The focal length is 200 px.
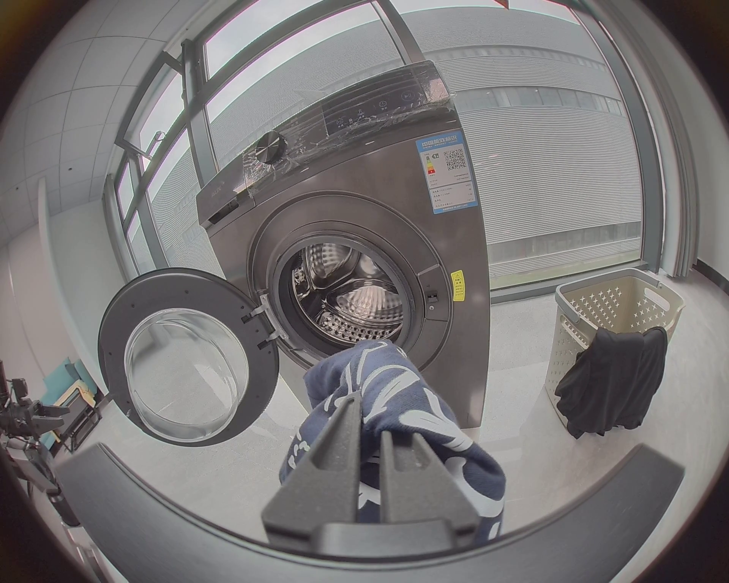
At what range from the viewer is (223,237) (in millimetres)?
404

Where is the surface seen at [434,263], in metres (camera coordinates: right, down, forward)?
(0.112, -0.044, 0.310)

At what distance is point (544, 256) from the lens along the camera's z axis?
35.25 inches

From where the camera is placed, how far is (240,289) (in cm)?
46.4

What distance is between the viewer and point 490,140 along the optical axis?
716 mm

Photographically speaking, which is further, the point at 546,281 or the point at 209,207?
the point at 546,281

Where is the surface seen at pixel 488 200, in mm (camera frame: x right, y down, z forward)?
(635, -466, 865)

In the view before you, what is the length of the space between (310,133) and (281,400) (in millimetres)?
998

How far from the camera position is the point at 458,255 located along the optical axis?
0.947 ft

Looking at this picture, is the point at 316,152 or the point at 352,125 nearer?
the point at 352,125

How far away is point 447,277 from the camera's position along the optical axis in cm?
31.2

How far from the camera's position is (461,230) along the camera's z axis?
271mm

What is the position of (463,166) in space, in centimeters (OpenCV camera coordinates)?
(13.6, -17.5, 23.2)

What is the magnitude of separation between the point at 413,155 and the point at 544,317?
101.8 centimetres

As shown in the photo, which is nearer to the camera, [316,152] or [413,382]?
[413,382]

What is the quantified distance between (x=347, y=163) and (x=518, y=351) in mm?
885

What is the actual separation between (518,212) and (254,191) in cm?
116.5

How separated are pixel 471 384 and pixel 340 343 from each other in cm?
34.8

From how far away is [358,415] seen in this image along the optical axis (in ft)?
0.232

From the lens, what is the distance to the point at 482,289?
0.981 feet

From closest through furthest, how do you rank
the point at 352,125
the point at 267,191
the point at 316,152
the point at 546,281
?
the point at 352,125, the point at 316,152, the point at 267,191, the point at 546,281

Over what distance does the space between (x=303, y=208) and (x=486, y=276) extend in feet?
1.091

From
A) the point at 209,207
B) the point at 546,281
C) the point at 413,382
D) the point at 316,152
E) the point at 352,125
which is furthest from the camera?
the point at 546,281
